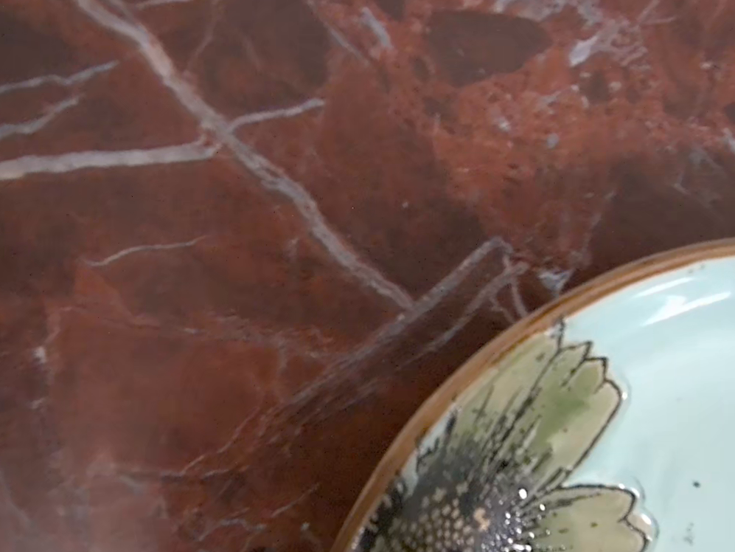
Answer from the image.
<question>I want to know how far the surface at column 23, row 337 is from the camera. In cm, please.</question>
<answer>9.5 centimetres</answer>
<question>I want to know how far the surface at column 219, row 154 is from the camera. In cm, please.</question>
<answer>10.1 centimetres</answer>
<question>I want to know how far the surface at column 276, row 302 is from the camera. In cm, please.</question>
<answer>10.2 centimetres</answer>
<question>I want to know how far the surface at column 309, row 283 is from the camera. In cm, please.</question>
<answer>10.3 centimetres</answer>
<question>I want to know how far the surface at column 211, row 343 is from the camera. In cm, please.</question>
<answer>10.0 centimetres</answer>
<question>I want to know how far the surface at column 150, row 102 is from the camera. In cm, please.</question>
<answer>9.9 centimetres</answer>
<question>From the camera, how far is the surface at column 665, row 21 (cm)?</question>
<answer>11.7 centimetres</answer>
